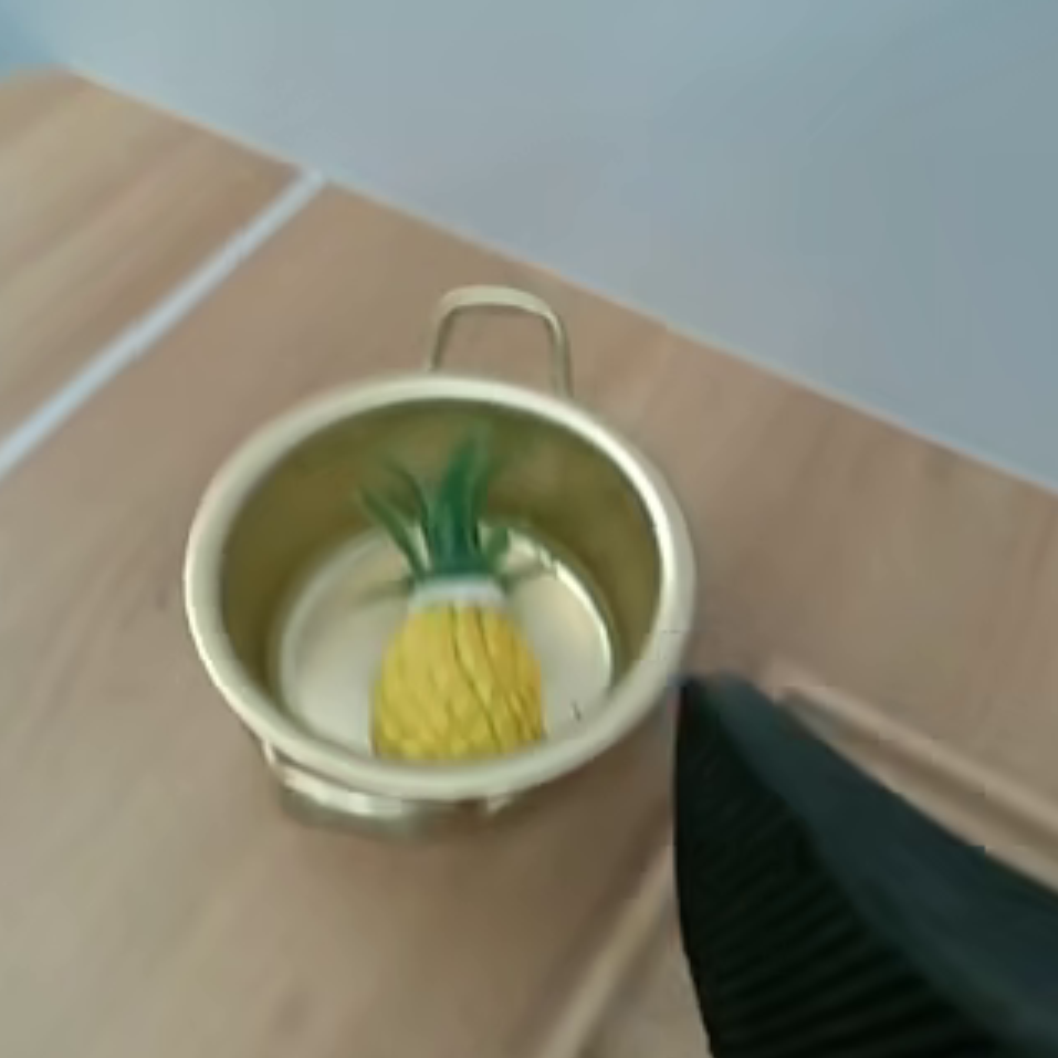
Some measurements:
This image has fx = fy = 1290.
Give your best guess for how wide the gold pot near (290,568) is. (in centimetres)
16.0 cm.
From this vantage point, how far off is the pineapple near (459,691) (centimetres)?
39.9 cm.
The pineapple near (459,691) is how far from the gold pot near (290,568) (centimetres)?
10.1 cm.
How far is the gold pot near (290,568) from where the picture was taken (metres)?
0.474 m.
